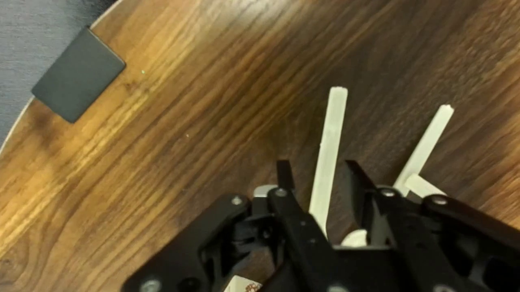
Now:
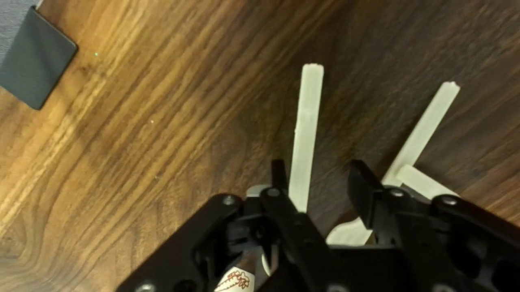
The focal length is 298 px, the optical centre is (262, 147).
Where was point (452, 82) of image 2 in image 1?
[448, 105]
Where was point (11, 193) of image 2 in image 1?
[21, 210]
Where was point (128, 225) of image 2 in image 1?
[146, 240]
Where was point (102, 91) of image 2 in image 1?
[143, 106]
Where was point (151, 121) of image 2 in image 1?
[186, 135]
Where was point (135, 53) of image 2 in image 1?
[180, 72]
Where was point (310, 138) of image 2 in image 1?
[332, 151]
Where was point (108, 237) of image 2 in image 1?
[123, 255]
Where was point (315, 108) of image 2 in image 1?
[339, 125]
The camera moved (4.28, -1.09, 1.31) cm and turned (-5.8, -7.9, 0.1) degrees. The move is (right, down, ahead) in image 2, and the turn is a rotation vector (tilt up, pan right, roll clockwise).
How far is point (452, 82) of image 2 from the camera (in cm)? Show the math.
Same point in image 1: (448, 105)
Lens distortion: small
With the camera's turn undone = (448, 105) rotated by (5.8, 7.9, -0.1) degrees = (516, 67)
Shift in x = 516 - 452 = 64 px
Pixels from centre = 516 - 262 = 254 px
Depth = (focal length × move right - pixels from centre × move ahead) / shift = (298 × 4.28 - 254 × 1.31) / 64 = (1275.44 - 332.74) / 64 = 942.7 / 64 = 14.7 cm
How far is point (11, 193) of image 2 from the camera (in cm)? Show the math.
Same point in image 1: (21, 210)
Lens distortion: small
With the camera's turn undone = (21, 210) rotated by (5.8, 7.9, -0.1) degrees = (85, 175)
Shift in x = 85 - 11 = 74 px
Pixels from centre = 85 - 262 = -177 px
Depth = (focal length × move right - pixels from centre × move ahead) / shift = (298 × 4.28 - (-177) × 1.31) / 74 = (1275.44 - (-231.87)) / 74 = 1507.31 / 74 = 20.4 cm
